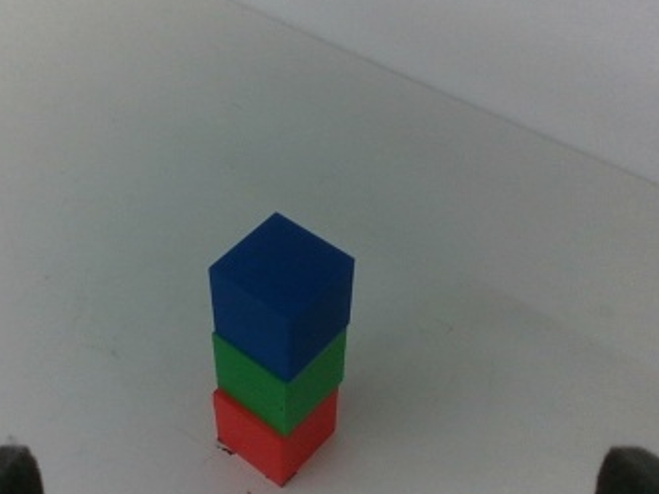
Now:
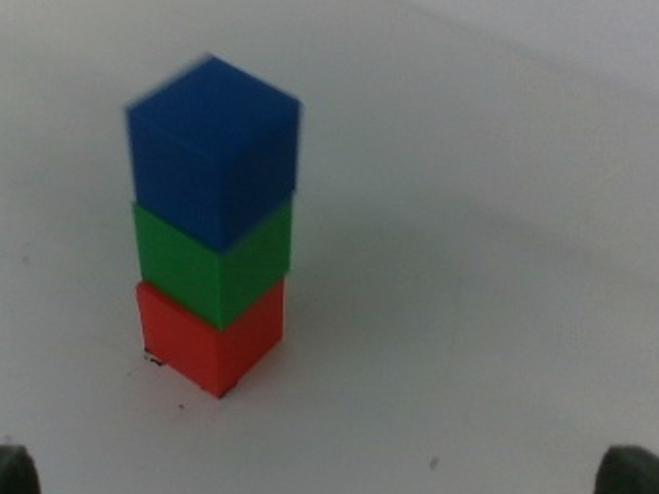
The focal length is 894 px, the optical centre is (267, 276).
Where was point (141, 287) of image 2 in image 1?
[217, 394]
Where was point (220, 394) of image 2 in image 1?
[282, 483]
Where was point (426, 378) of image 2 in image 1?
[460, 471]
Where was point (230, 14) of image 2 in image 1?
[290, 110]
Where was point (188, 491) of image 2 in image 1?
out of view
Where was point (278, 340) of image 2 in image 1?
[331, 433]
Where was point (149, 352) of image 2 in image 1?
[221, 442]
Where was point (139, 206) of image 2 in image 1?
[217, 336]
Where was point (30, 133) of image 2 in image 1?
[115, 230]
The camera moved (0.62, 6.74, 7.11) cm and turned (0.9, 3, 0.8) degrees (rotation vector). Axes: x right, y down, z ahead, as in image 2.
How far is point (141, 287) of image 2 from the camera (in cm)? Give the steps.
Match in image 1: (217, 394)
Lens distortion: small
Without the rotation = (217, 394) rotated by (-0.9, -3, -0.8) degrees = (171, 410)
Shift in y = 410 - 287 = 123 px
Pixels from centre = 410 - 276 = 134 px
Depth = (focal length * move down - pixels from centre * move ahead) / shift = (894 * 6.74 - 134 * 7.11) / 123 = (6025.56 - 952.74) / 123 = 5072.82 / 123 = 41.2 cm
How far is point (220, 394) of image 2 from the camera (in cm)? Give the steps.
Match in image 1: (282, 483)
Lens distortion: small
Without the rotation = (282, 483) rotated by (-0.9, -3, -0.8) degrees = (238, 498)
Shift in y = 498 - 394 = 104 px
Pixels from centre = 498 - 276 = 222 px
Depth = (focal length * move down - pixels from centre * move ahead) / shift = (894 * 6.74 - 222 * 7.11) / 104 = (6025.56 - 1578.42) / 104 = 4447.14 / 104 = 42.8 cm
